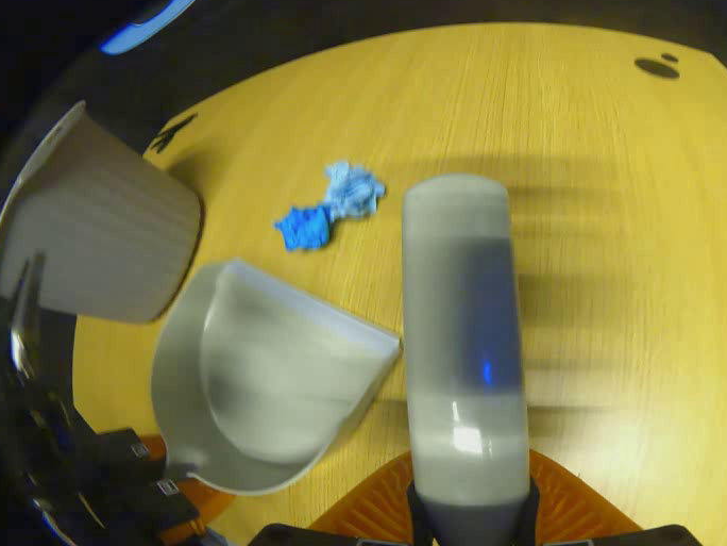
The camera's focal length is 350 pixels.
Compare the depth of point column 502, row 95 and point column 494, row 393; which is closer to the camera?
point column 494, row 393
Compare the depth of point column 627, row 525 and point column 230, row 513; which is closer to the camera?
point column 627, row 525
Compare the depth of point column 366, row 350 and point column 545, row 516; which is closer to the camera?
point column 545, row 516
